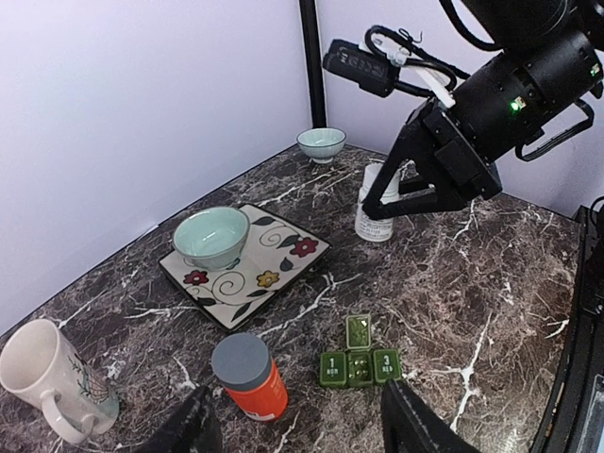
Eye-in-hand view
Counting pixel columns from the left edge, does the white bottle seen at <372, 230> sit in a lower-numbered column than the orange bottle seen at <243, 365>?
no
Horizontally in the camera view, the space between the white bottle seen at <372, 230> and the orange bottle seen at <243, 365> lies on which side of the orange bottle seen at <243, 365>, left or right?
right
